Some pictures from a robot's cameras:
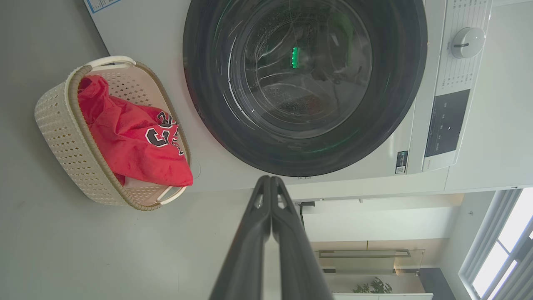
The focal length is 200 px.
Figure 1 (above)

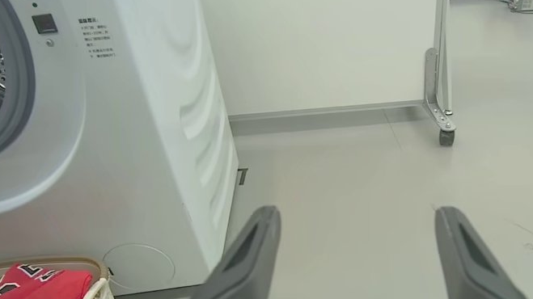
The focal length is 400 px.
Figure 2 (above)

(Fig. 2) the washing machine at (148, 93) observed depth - 55 centimeters
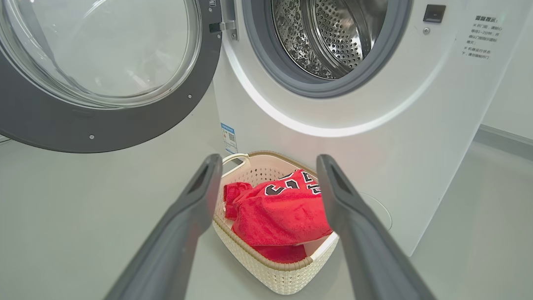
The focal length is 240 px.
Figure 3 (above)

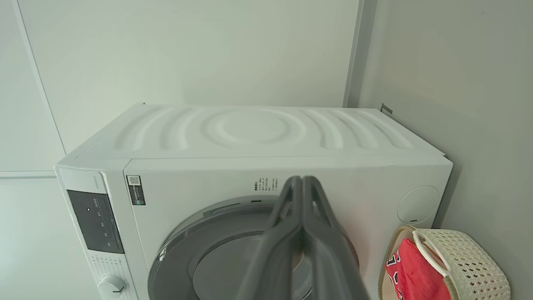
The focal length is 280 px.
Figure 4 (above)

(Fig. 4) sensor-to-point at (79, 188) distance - 57 centimeters
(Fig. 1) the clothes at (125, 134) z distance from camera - 35 centimeters
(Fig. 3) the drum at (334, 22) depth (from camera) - 47 centimeters
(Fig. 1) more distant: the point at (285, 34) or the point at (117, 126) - The point at (285, 34)
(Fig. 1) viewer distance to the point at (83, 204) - 38 centimeters
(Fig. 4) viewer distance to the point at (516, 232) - 41 centimeters
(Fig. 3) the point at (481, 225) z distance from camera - 55 centimeters
